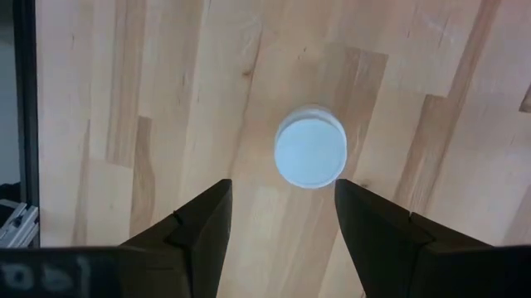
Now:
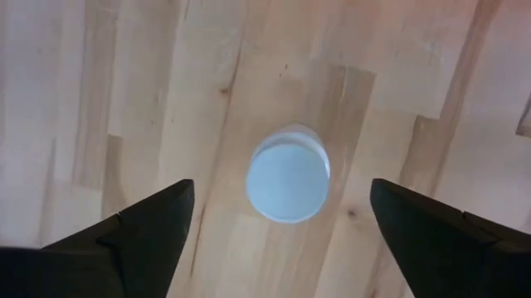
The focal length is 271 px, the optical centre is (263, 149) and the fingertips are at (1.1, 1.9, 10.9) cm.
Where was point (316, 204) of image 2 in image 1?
[334, 171]
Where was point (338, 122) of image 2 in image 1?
[353, 100]
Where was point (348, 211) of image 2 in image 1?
[361, 181]
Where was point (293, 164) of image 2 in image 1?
[315, 136]
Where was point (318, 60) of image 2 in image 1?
[333, 43]
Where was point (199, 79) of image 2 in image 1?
[223, 63]
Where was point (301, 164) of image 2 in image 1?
[322, 137]
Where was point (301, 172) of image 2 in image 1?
[323, 142]
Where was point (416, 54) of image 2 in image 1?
[427, 35]
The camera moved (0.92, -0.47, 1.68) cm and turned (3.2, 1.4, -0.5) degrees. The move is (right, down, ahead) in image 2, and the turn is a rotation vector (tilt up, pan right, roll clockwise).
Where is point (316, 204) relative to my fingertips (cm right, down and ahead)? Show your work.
Same point in image 1: (334, 171)
Lens distortion: small
With the camera's turn undone = (334, 171) rotated by (-3.2, -1.4, 0.5) degrees = (327, 187)
Shift in y = 187 - 204 = -17 px
Pixels from centre = 187 - 149 = 38 px
Depth = (focal length × move down - pixels from centre × move ahead) / shift = (271 × (-0.47) - 38 × 1.68) / (-17) = (-127.37 - 63.84) / (-17) = -191.21 / (-17) = 11.2 cm
Right of the camera = (x - centre x) × depth / focal length = (316 - 263) × 11.2 / 271 = 2.2 cm
Down from the camera = (y - centre y) × depth / focal length = (204 - 149) × 11.2 / 271 = 2.3 cm
From the fingertips = (right, down, depth) - fingertips = (2.2, 2.3, 11.2) - (1.1, 1.9, 10.9) = (1.1, 0.4, 0.3) cm
Is that point where the fingertips would close? yes
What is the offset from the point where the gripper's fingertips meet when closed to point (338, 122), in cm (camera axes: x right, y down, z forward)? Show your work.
Same point in image 1: (353, 100)
Lens distortion: small
With the camera's turn undone = (353, 100) rotated by (-3.2, -1.4, 0.5) degrees = (345, 117)
Shift in x = 345 - 338 = 7 px, too small to triangulate
Depth by eye ≈ 17.3 cm
Right of the camera = (x - centre x) × depth / focal length = (338 - 263) × 17.3 / 271 = 4.8 cm
Down from the camera = (y - centre y) × depth / focal length = (122 - 149) × 17.3 / 271 = -1.7 cm
From the fingertips = (right, down, depth) - fingertips = (4.8, -1.7, 17.3) - (1.1, 1.9, 10.9) = (3.7, -3.6, 6.4) cm
Is that point where the fingertips would close? no
